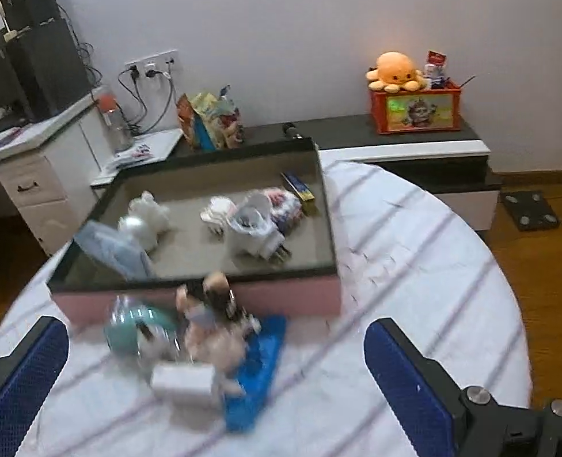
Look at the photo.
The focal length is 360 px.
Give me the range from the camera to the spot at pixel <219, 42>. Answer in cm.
124.3 cm
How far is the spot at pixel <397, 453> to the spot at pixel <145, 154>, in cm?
130.1 cm
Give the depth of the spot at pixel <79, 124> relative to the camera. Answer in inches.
46.3 in
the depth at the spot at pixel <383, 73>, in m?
1.116 m
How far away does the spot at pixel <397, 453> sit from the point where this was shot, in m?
0.198 m
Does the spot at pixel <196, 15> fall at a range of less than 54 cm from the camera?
No
